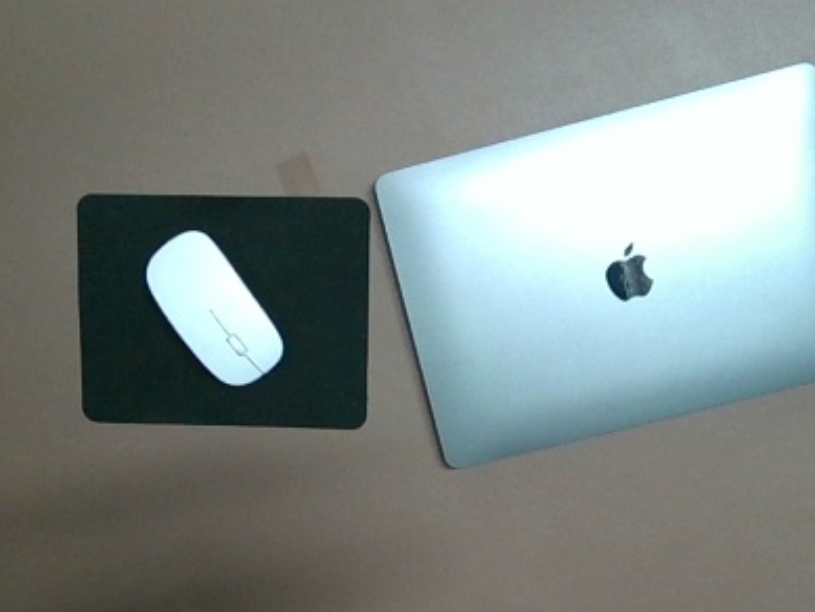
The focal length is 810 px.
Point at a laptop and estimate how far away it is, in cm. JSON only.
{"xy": [617, 271], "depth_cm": 55.2}
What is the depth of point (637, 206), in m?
0.547
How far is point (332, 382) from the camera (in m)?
0.577
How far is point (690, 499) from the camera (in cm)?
57.8
